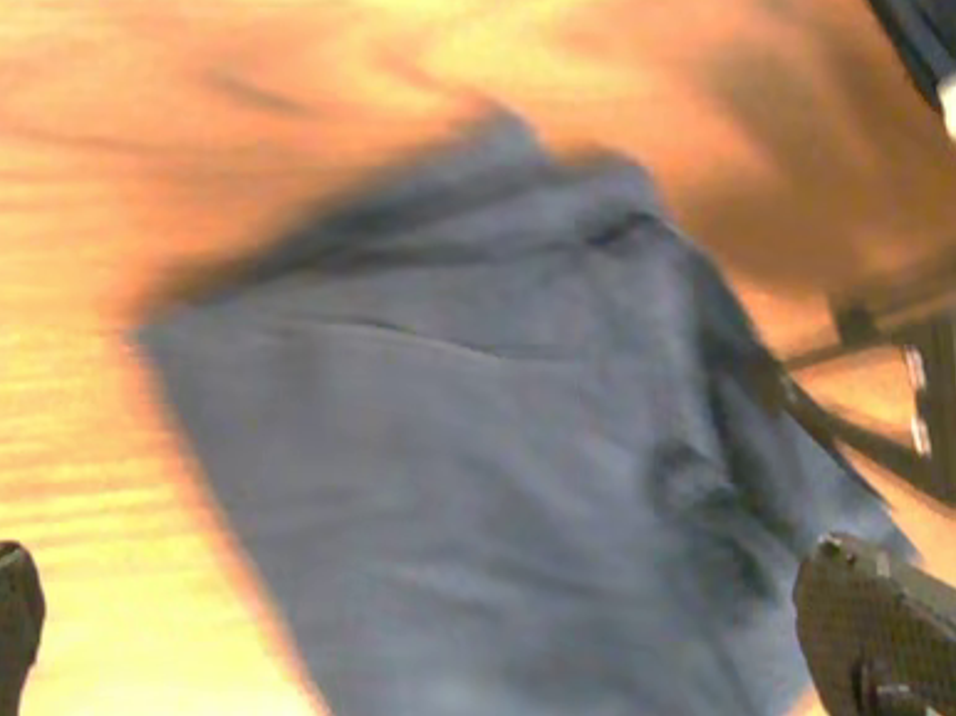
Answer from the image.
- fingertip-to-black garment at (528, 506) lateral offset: 5 centimeters to the right
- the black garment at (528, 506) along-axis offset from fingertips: 21 centimeters
